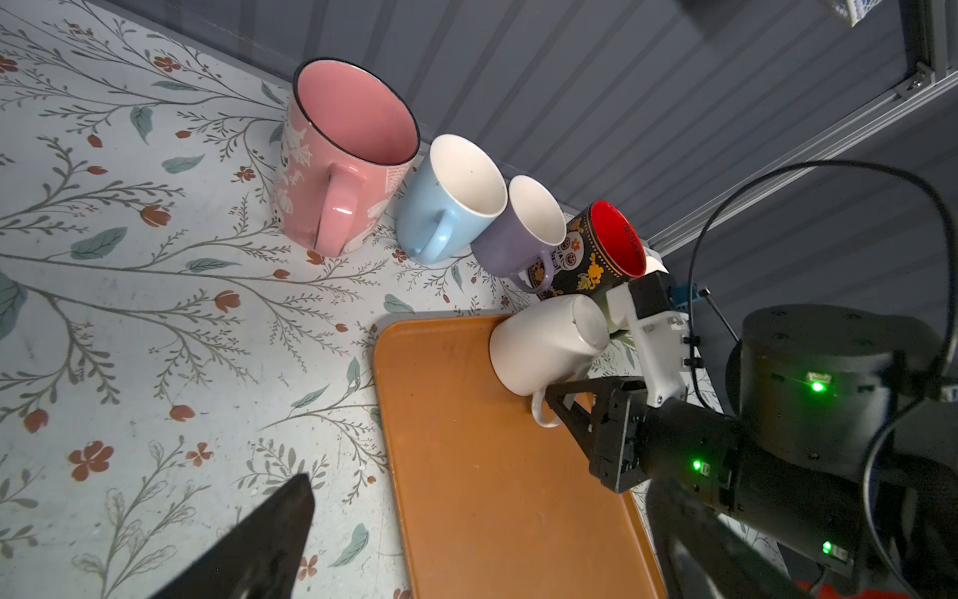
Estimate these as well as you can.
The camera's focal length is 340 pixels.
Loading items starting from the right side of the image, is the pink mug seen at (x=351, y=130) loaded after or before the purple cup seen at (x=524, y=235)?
after
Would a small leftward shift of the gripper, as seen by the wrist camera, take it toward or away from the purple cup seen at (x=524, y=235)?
away from
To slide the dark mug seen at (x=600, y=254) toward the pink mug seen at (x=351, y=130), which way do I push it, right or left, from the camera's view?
left
